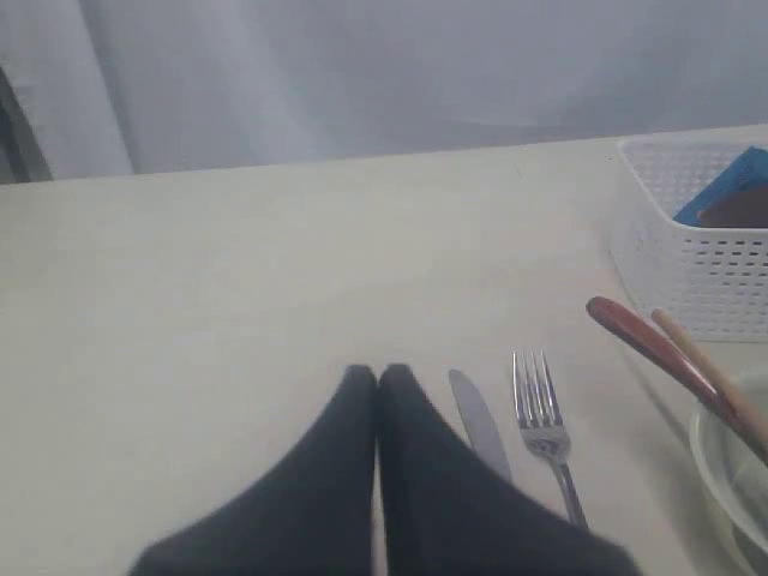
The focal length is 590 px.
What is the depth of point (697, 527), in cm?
29.1
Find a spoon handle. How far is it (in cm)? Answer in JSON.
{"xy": [648, 348], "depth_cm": 30.4}
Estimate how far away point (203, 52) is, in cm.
72.1
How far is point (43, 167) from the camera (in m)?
0.787
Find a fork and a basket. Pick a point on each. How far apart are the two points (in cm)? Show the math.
Fork: at (540, 414), depth ≈ 35.1 cm
Basket: at (684, 264), depth ≈ 37.9 cm
Difference in the image plane ≈ 13.2 cm
Depth difference = 37.9 − 35.1 = 2.8 cm
Straight-line distance = √(difference in the image plane² + depth difference²) = √(13.2² + 2.8²) = 13.5 cm
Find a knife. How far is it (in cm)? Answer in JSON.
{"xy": [478, 420], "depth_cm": 35.2}
